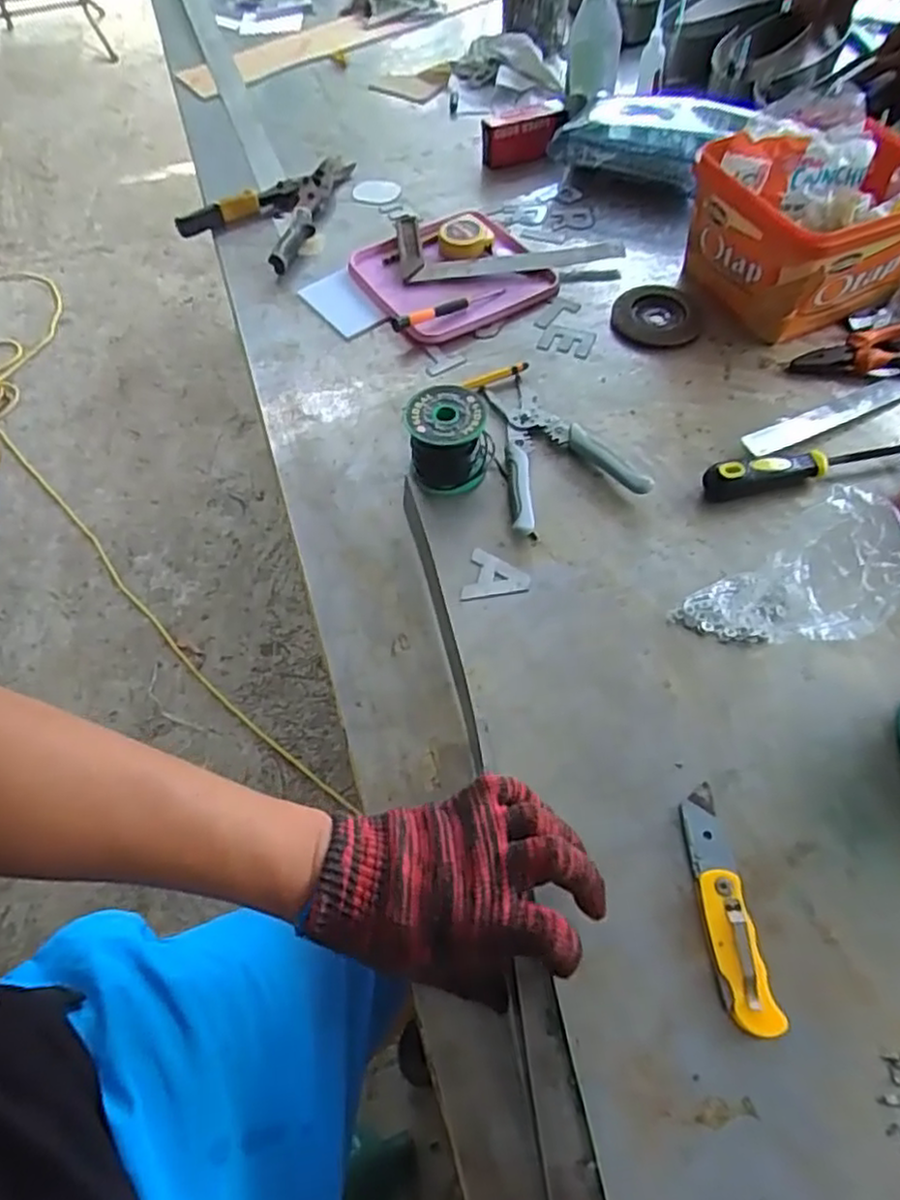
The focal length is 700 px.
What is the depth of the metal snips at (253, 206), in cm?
88.2
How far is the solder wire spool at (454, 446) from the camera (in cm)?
62.1
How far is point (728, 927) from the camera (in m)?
0.430
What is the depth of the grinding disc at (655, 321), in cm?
74.6
